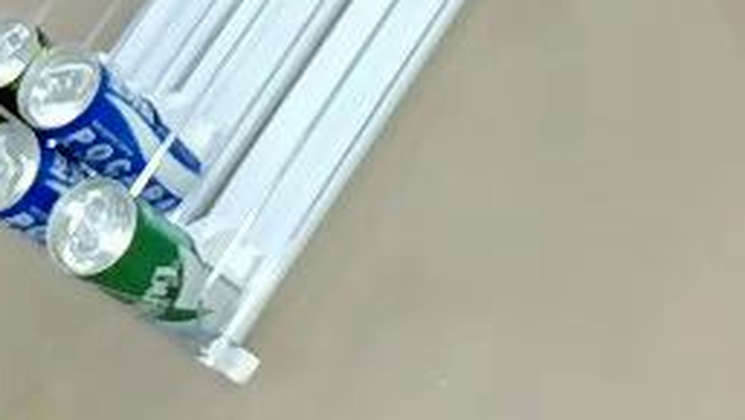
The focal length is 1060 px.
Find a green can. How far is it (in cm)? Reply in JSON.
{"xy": [111, 236], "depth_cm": 51.3}
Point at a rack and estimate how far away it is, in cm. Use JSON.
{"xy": [279, 44], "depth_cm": 68.7}
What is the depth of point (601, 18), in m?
0.62
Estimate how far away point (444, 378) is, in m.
0.57
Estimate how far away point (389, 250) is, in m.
0.61
